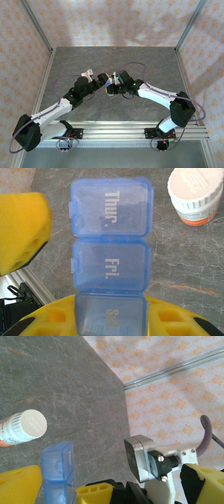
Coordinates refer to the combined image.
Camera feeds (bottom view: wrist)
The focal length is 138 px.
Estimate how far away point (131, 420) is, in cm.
83.3
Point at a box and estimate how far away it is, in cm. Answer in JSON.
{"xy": [58, 470], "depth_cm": 11.2}
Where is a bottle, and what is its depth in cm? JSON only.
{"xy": [22, 427], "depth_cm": 17.4}
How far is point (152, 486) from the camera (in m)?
0.154
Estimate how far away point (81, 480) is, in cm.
35.6
